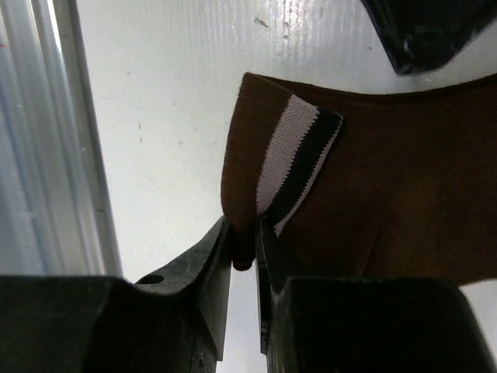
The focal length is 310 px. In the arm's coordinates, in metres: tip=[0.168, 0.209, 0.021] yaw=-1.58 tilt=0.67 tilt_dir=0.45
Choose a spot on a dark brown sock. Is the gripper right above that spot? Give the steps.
Dark brown sock: pixel (384, 190)
Where the gripper would land: (243, 222)
Offset right in the image ≈ 0.062 m
Offset up in the image ≈ 0.020 m
Image right, in the arm's axes = (cos(yaw), sin(yaw)) = (cos(-1.58), sin(-1.58)) = (-0.009, -1.000)
Image up, in the arm's axes = (-sin(yaw), cos(yaw)) = (1.000, -0.009)
Move = offset right * image right + offset up * image up = 0.062 * (-0.009, -1.000) + 0.020 * (1.000, -0.009) = (0.019, -0.062) m
Goal = tip + move = (0.168, 0.209) + (0.019, -0.062) = (0.187, 0.147) m
Length of the move = sqrt(0.019^2 + (-0.062)^2) = 0.065 m
Lined up (within 0.02 m)? 0.065 >= 0.02, so no
